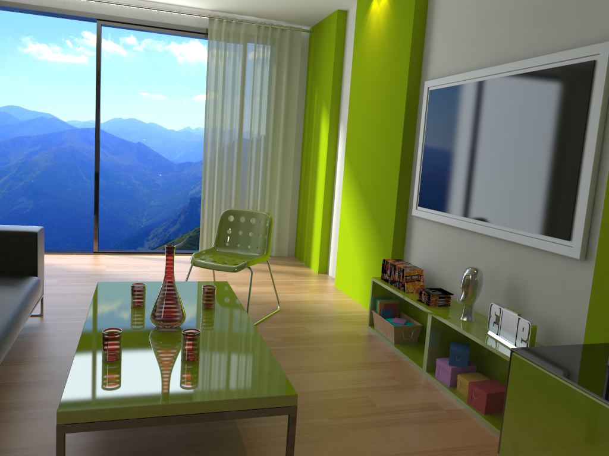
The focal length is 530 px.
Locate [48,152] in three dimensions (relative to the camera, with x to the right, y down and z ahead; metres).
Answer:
(-5.26, -1.56, 10.85)

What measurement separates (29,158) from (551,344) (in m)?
10.8

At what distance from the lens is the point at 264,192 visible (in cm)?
600

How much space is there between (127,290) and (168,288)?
0.77m

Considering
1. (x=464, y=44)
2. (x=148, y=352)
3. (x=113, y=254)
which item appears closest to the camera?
(x=148, y=352)

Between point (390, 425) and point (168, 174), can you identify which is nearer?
point (390, 425)

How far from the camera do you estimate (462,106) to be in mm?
3202

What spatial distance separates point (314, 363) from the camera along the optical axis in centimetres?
312

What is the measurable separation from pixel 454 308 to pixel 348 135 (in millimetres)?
2170

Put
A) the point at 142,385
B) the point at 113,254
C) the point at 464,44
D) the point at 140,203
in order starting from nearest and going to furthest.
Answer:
the point at 142,385 < the point at 464,44 < the point at 113,254 < the point at 140,203

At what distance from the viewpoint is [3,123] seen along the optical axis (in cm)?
1036

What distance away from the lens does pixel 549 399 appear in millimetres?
1700

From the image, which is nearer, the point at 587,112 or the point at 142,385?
the point at 142,385

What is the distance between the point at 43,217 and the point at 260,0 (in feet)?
26.4

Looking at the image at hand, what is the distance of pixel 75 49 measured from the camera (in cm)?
1077

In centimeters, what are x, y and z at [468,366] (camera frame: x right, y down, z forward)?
(90, 76, 289)

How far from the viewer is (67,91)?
35.5ft

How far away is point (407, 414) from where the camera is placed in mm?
2564

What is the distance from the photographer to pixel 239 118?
5745mm

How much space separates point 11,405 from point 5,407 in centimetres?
3

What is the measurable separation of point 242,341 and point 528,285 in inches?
57.4

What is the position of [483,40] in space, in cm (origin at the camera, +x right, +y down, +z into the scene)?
(105, -109, 307)

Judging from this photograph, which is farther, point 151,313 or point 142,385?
point 151,313
